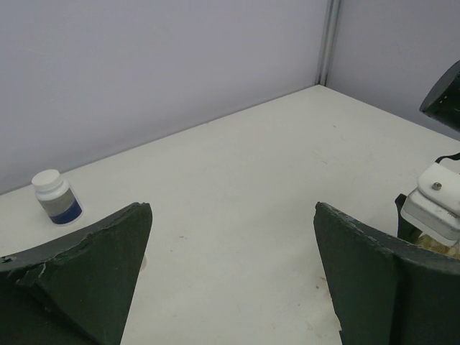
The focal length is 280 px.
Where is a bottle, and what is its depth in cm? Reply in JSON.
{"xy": [54, 195], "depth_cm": 42.4}
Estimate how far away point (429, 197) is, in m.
0.21
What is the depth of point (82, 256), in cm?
8.5
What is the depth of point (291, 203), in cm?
48.0
